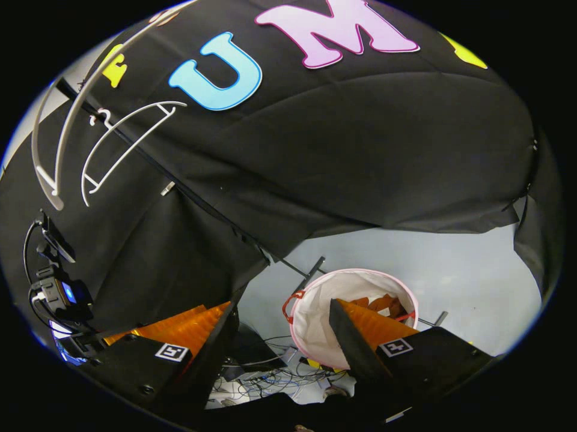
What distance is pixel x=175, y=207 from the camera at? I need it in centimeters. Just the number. 87.7
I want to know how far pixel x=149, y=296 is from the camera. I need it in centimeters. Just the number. 78.6
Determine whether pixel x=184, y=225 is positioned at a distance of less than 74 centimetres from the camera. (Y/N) N
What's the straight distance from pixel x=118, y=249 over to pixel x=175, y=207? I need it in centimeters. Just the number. 39.8
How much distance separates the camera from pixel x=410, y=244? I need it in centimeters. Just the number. 87.7
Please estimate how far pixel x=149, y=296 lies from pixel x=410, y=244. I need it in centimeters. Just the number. 149.8
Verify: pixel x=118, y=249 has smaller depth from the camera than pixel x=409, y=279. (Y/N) Y
